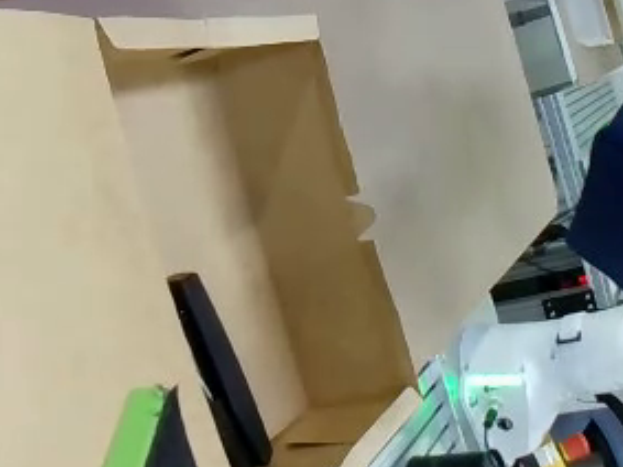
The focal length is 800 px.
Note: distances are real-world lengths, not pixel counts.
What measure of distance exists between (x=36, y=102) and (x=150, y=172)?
7.26 inches

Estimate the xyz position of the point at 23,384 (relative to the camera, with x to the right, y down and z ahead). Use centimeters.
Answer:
(-8.4, 4.4, 22.1)

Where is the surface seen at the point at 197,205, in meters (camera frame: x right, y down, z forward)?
(-0.068, -0.016, 0.470)

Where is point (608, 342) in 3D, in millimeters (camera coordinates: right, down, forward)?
(382, 144, 978)

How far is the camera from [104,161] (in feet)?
0.927

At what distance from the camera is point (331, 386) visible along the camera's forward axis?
0.516 meters

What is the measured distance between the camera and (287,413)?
0.505 meters

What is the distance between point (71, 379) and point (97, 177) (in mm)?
77

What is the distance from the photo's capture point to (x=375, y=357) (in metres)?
0.498

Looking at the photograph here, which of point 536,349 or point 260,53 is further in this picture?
point 536,349

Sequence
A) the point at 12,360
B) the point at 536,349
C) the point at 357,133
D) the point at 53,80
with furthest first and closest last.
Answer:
1. the point at 536,349
2. the point at 357,133
3. the point at 53,80
4. the point at 12,360

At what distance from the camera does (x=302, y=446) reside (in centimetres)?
45.2

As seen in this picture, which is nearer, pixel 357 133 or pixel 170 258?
pixel 170 258

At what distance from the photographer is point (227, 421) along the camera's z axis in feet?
1.361

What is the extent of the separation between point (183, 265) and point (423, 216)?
1.111ft

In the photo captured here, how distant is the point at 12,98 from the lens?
246mm

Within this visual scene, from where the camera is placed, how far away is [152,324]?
0.955 feet

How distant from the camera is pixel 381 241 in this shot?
65.9cm

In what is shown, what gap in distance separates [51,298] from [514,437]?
91.4 cm

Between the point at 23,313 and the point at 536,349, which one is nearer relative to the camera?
the point at 23,313

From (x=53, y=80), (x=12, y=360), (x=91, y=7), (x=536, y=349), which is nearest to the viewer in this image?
(x=12, y=360)

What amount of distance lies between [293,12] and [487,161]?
0.393m

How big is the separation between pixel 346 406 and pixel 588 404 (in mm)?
710
